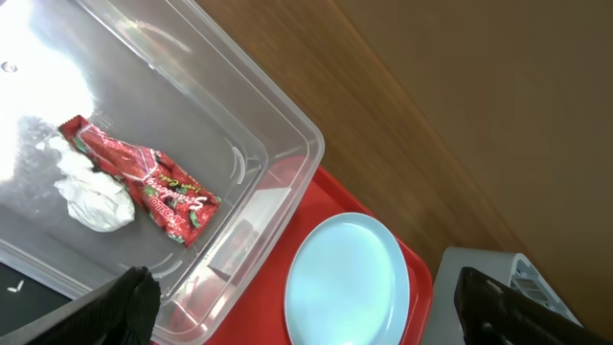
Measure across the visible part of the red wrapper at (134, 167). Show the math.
Physical span ≈ 13.6 cm
Edges: (75, 117), (205, 227)
Span in the image = √((205 − 75)² + (227 − 117)²) = 170 px
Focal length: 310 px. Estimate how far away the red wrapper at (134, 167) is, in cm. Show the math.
Distance = focal length × physical span / span in the image = 310 × 13.6 / 170 = 24.8 cm
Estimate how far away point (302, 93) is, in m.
0.394
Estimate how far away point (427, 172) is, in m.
0.507
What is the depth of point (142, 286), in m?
0.087
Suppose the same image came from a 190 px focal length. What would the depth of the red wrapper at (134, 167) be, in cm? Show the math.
Distance = focal length × physical span / span in the image = 190 × 13.6 / 170 = 15.2 cm
